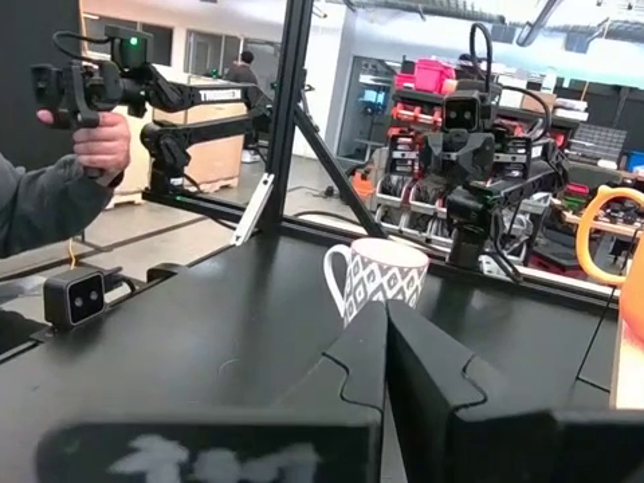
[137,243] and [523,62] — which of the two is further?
[523,62]

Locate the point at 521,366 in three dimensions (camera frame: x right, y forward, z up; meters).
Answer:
(0.224, 0.473, -0.141)

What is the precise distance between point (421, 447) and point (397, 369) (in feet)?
0.052

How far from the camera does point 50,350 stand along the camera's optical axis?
15.33 inches

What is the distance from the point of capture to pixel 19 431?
0.300 metres

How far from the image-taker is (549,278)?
2.299 feet

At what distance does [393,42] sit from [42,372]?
4623 millimetres

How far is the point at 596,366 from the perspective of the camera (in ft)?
1.620

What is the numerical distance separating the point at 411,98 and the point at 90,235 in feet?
6.757

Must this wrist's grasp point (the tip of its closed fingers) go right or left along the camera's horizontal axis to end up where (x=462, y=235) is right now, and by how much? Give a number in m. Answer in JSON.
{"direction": "right", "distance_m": 0.214}

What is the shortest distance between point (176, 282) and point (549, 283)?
0.575 m

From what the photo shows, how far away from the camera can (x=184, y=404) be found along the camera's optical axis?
13.79 inches

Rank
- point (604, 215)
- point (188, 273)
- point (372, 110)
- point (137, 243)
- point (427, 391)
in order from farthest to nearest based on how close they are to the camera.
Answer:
point (372, 110) → point (137, 243) → point (604, 215) → point (188, 273) → point (427, 391)

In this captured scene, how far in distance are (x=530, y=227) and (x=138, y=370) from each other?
197.1 cm

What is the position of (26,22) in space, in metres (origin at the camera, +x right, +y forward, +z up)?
(-1.415, 2.110, 1.052)

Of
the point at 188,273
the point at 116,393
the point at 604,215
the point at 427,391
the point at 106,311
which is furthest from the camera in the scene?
the point at 604,215

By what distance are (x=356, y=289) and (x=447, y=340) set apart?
342 mm

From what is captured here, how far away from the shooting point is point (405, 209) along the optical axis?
204.6cm

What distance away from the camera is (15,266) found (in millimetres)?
2186

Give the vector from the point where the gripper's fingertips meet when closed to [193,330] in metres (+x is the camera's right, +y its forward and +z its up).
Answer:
(-0.148, 0.345, -0.074)

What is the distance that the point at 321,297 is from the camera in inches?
22.41

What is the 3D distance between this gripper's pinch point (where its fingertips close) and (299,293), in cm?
46.9

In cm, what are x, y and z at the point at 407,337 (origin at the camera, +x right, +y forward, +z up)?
(1.6, 8.1, -1.8)

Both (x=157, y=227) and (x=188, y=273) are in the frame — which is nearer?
(x=188, y=273)

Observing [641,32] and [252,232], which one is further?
[641,32]

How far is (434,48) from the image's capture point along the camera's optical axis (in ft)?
13.943

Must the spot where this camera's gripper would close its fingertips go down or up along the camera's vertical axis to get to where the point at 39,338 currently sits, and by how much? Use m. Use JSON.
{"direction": "down", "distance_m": 0.070}
